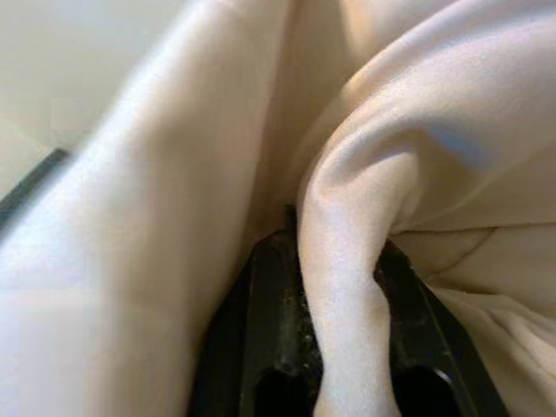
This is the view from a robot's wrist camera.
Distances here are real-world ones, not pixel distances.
Work out how far the spot at 498,164 is from the spot at 437,267. Roughly is fine. Write numbers in words. Answer: three centimetres
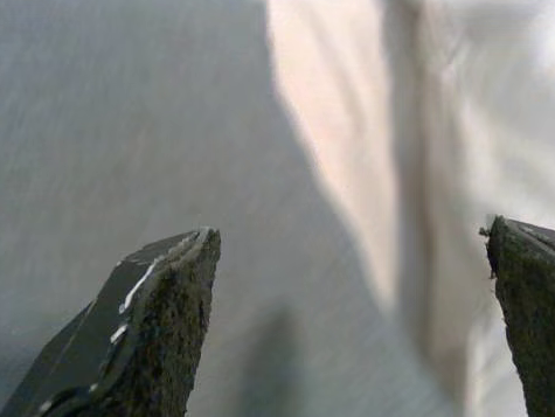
Work out how far the spot at 383,313 is from the spot at 512,339. Roughly is fine. Write numbers in words. Answer: twelve centimetres
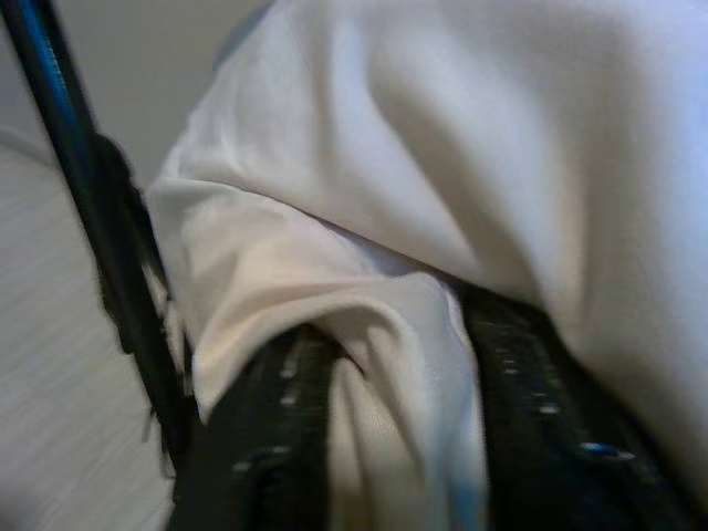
Work out how far the spot at 503,262 is from the spot at 548,20. Roughly is fine. Write numbers in words. Answer: four centimetres
